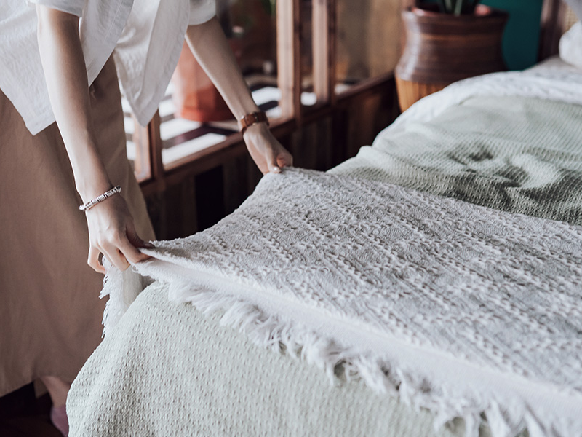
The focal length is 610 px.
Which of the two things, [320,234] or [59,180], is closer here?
[320,234]

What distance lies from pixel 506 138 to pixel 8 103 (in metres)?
0.94

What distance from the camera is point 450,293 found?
0.65m

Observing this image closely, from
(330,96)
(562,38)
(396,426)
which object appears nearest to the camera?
(396,426)

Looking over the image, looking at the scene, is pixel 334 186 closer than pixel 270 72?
Yes

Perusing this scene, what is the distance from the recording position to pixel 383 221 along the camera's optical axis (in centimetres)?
82

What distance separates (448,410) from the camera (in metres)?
0.56

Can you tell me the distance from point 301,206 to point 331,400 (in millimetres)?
326

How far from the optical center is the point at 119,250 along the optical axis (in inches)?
30.0

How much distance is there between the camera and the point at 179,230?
6.16 ft

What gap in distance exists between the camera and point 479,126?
4.30 ft

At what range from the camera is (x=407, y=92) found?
2364mm

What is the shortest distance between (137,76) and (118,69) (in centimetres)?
7

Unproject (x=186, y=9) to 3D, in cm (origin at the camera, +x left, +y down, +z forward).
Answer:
(18, -35, 104)

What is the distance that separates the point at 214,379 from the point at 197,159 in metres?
1.23

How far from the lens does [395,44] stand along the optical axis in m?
2.78

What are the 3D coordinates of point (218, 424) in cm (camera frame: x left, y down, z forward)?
(8, 23, 68)

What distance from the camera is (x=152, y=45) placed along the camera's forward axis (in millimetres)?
1108

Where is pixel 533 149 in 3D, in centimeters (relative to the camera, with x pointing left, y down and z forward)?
(-47, -13, 117)

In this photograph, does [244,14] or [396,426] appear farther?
[244,14]

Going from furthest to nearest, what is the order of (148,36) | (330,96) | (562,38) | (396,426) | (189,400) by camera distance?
(330,96) > (562,38) > (148,36) > (189,400) > (396,426)

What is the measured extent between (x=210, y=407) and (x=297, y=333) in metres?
0.14

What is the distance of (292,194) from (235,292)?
0.24 meters
